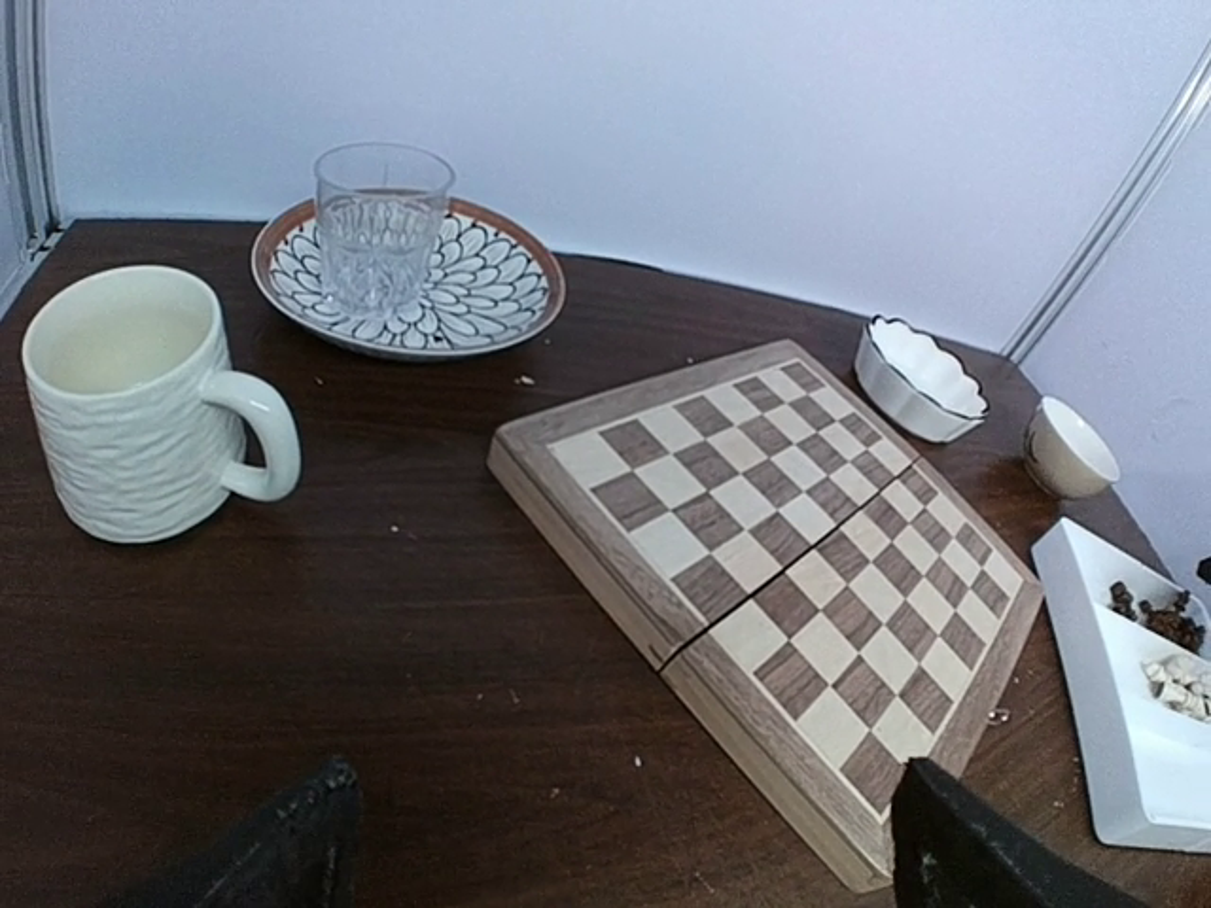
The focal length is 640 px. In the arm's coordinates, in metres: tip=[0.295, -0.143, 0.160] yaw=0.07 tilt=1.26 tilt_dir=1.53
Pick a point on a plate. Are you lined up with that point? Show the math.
Plate: pixel (489, 297)
Where the gripper would land if it went straight down: (492, 904)
Gap right in the image ≈ -0.061 m
Gap up in the image ≈ 0.357 m
Image right, in the arm's axes = (cos(yaw), sin(yaw)) = (cos(0.07), sin(0.07)) = (0.998, 0.070)
Image up, in the arm's axes = (-sin(yaw), cos(yaw)) = (-0.070, 0.998)
Move = gap right × image right + gap up × image up = -0.061 × (0.998, 0.070) + 0.357 × (-0.070, 0.998) = (-0.086, 0.352) m
Goal = tip + move = (0.295, -0.143) + (-0.086, 0.352) = (0.209, 0.209) m
Distance to move = √((-0.086)² + 0.352²) = 0.362 m
Lined up (within 0.02 m)? 0.362 ≥ 0.02, so no
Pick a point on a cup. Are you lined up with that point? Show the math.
Cup: pixel (140, 401)
Where the gripper would land if it went straight down: (492, 904)
Gap right in the image ≈ -0.167 m
Gap up in the image ≈ 0.120 m
Image right, in the arm's axes = (cos(yaw), sin(yaw)) = (cos(0.07), sin(0.07)) = (0.998, 0.070)
Image up, in the arm's axes = (-sin(yaw), cos(yaw)) = (-0.070, 0.998)
Move = gap right × image right + gap up × image up = -0.167 × (0.998, 0.070) + 0.120 × (-0.070, 0.998) = (-0.175, 0.108) m
Goal = tip + move = (0.295, -0.143) + (-0.175, 0.108) = (0.120, -0.035) m
Distance to move = √((-0.175)² + 0.108²) = 0.206 m
Lined up (within 0.02 m)? 0.206 ≥ 0.02, so no
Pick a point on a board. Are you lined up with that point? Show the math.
Board: pixel (808, 585)
Where the gripper would land if it went straight down: (492, 904)
Gap right in the image ≈ 0.139 m
Gap up in the image ≈ 0.161 m
Image right, in the arm's axes = (cos(yaw), sin(yaw)) = (cos(0.07), sin(0.07)) = (0.998, 0.070)
Image up, in the arm's axes = (-sin(yaw), cos(yaw)) = (-0.070, 0.998)
Move = gap right × image right + gap up × image up = 0.139 × (0.998, 0.070) + 0.161 × (-0.070, 0.998) = (0.127, 0.170) m
Goal = tip + move = (0.295, -0.143) + (0.127, 0.170) = (0.422, 0.027) m
Distance to move = √(0.127² + 0.170²) = 0.212 m
Lined up (within 0.02 m)? 0.212 ≥ 0.02, so no
